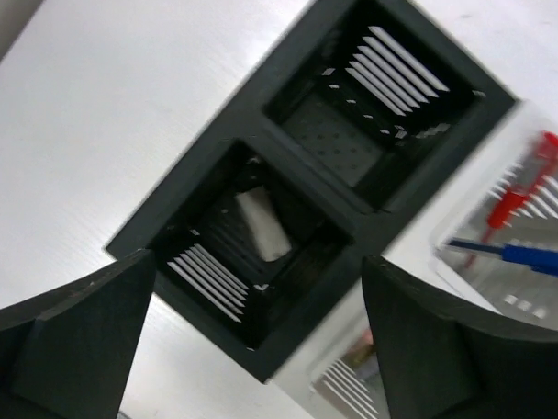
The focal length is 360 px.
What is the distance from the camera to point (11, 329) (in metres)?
0.068

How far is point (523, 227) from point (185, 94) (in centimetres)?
27.6

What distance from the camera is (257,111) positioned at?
6.76 inches

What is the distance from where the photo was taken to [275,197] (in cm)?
28.0

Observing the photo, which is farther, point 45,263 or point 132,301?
point 45,263

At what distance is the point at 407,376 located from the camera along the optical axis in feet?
0.330

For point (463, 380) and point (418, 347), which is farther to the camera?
point (418, 347)

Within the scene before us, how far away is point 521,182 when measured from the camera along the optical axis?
18.4 centimetres

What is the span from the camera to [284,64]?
171mm

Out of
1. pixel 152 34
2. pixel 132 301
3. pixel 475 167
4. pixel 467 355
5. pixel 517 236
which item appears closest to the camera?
pixel 467 355

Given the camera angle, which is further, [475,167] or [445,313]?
[475,167]

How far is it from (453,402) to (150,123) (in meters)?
0.288

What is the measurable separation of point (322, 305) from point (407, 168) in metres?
0.085

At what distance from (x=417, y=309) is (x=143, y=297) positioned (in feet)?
0.323

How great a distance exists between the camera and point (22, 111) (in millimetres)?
297

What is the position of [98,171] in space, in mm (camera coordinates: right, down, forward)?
(-153, -32, 299)

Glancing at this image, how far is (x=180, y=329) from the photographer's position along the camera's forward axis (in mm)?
305

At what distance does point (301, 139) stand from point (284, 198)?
0.047m

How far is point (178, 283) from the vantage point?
179mm

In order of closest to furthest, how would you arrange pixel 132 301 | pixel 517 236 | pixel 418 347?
pixel 418 347 < pixel 132 301 < pixel 517 236

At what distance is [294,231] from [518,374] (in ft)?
0.752

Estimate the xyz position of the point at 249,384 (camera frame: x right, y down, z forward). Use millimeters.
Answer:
(-26, 153, 308)

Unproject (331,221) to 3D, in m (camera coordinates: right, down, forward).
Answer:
(0.026, 0.006, 0.177)
